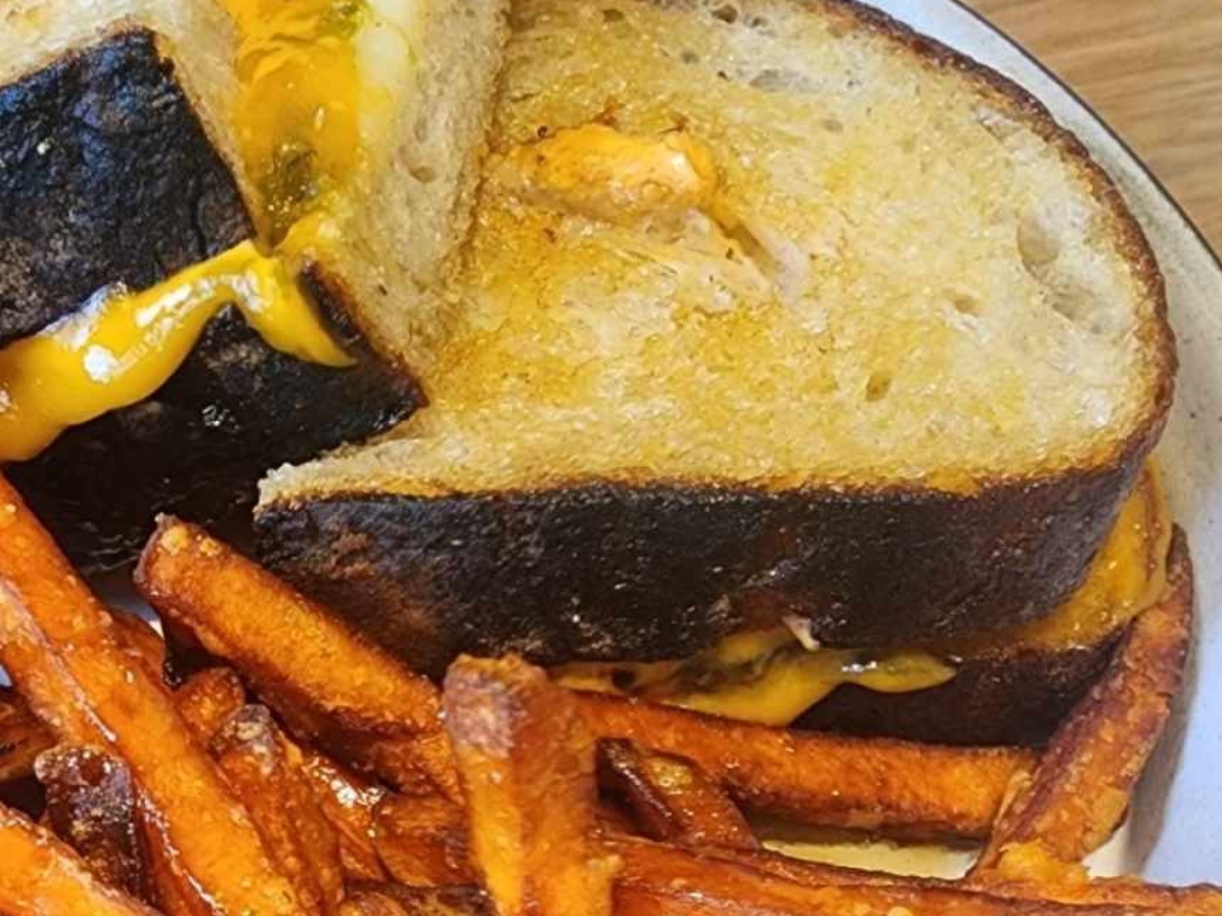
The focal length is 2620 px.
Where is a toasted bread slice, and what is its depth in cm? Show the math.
Pixel: (746, 343)
Endpoints: (265, 525), (1117, 205)
Span in the image = √((1117 - 265)² + (525 - 205)²) = 910 px
Physical span ≈ 11.6 cm
Distance = focal length · physical span / span in the image = 2620 · 11.6 / 910 = 33.4 cm
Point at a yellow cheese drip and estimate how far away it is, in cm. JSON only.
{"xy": [76, 364], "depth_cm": 31.4}
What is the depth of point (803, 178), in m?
0.352
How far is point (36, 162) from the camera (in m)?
0.304
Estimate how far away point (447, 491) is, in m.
0.312
